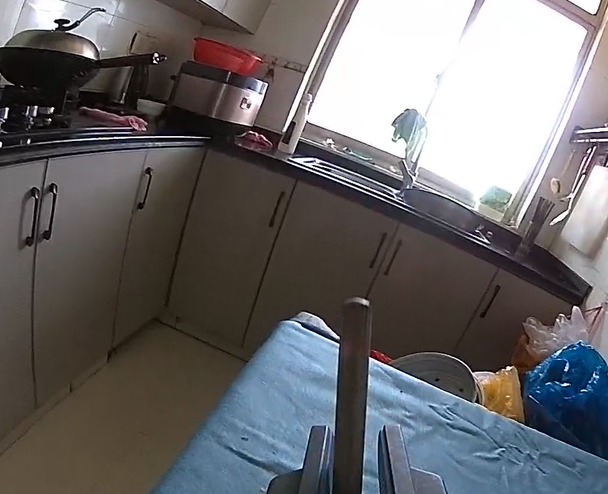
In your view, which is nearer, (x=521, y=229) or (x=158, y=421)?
(x=158, y=421)

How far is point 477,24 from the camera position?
171.6cm

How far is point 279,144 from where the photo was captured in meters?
1.725

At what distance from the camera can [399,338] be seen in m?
1.439

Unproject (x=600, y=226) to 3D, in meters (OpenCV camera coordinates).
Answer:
(1.063, -0.125, 1.277)

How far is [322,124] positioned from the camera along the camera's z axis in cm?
202.1

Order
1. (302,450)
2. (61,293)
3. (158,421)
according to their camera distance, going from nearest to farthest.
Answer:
(302,450)
(61,293)
(158,421)

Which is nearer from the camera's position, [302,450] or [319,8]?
[302,450]

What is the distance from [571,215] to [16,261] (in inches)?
74.25

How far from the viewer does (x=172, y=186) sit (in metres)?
1.348

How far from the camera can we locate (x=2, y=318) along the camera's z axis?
2.483 ft

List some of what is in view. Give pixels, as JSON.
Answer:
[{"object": "upright chopstick", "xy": [352, 420]}]

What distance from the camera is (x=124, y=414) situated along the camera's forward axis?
1.132 m

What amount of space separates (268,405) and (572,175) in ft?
5.728

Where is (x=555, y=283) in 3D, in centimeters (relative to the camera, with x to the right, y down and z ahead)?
(84.9, 9.6, 126.0)

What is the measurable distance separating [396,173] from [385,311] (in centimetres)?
74.9

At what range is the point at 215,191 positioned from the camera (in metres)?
1.495

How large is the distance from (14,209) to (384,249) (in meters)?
1.090
